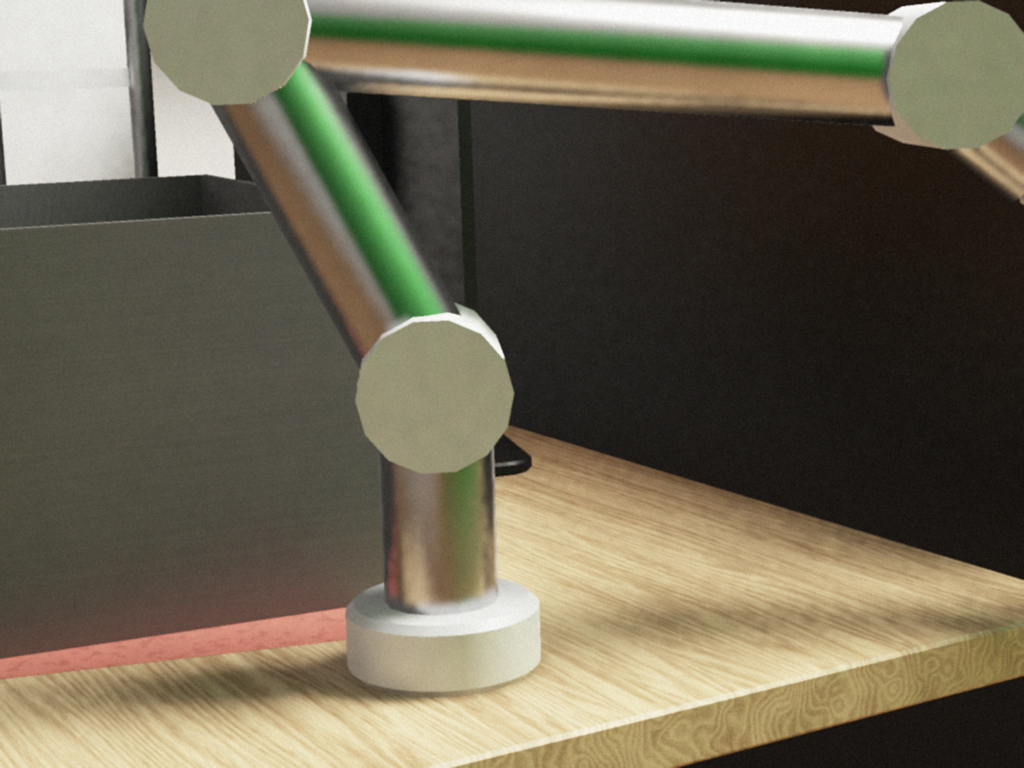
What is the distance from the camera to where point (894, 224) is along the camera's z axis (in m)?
1.277

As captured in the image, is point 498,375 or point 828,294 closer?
point 498,375

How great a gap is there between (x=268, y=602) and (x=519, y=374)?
2.553ft

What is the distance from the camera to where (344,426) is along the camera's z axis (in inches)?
39.41

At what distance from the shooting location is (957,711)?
1278 mm

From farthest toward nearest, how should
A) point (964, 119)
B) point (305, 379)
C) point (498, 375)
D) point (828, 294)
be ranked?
point (828, 294) > point (305, 379) > point (964, 119) > point (498, 375)

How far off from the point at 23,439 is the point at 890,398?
633 millimetres

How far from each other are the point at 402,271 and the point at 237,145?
96mm

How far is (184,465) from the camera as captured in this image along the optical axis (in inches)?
38.16

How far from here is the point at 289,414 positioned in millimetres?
988

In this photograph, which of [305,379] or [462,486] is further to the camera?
[305,379]

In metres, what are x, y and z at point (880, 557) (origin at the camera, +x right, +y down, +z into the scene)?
(0.217, 0.102, 1.083)

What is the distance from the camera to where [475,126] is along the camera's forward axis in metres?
1.772

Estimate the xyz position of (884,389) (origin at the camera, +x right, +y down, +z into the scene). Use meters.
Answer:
(0.264, 0.004, 1.305)

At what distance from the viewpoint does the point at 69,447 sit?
3.099ft

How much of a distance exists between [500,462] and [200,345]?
403mm

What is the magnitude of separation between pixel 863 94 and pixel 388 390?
0.916 ft

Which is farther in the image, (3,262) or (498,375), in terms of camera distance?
(3,262)

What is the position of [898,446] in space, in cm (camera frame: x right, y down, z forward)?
(27.3, 4.4, 129.9)

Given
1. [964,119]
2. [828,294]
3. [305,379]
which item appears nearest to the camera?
[964,119]

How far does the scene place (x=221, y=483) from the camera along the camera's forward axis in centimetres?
97.9

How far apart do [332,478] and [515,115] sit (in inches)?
30.32

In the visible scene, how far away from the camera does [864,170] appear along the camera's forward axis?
4.256ft
